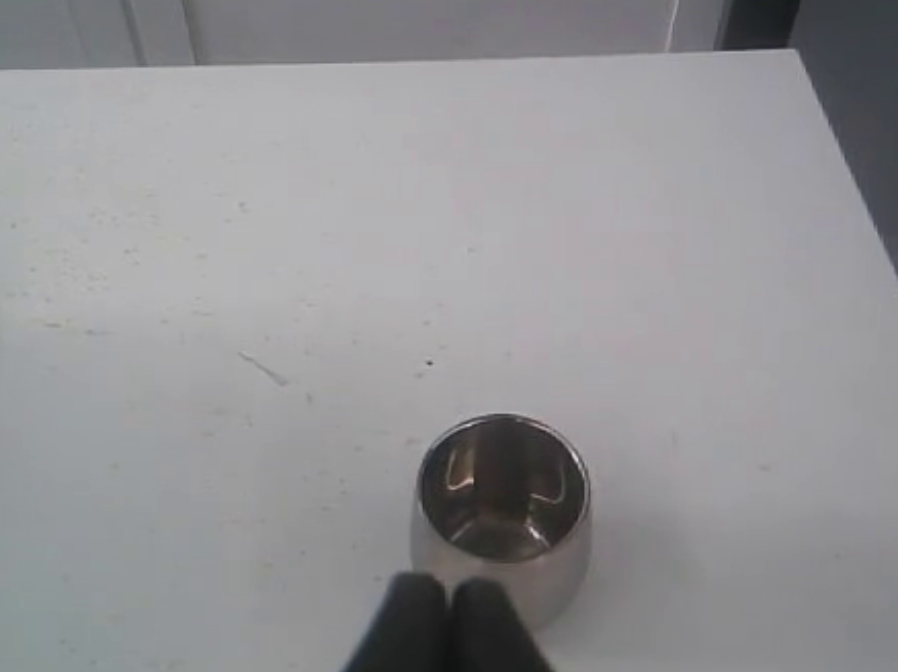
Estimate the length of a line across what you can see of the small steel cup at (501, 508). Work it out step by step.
True size ≈ 7.4 cm
Opposite edges: (418, 470), (589, 549)
Size in pixels = sqrt((589 - 418)^2 + (549 - 470)^2) = 188 px
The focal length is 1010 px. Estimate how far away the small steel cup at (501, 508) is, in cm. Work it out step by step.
Depth = focal length * true size / size in pixels = 1010 * 7.4 / 188 = 39.8 cm
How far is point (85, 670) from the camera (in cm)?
42.0
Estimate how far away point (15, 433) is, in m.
0.500
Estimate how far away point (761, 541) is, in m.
0.452
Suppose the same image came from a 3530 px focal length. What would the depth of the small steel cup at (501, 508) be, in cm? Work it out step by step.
Depth = focal length * true size / size in pixels = 3530 * 7.4 / 188 = 138.9 cm
